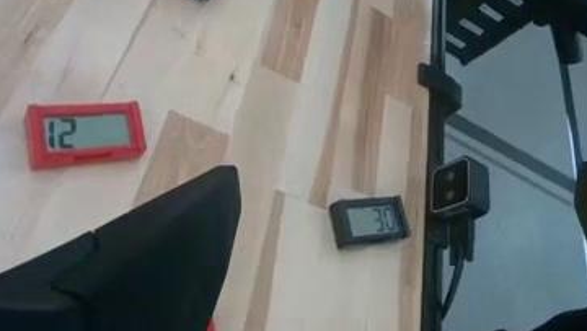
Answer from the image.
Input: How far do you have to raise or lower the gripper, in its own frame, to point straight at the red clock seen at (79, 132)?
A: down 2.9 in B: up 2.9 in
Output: A
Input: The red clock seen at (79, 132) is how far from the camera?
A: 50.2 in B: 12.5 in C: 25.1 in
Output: B
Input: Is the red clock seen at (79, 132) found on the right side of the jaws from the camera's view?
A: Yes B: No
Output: B
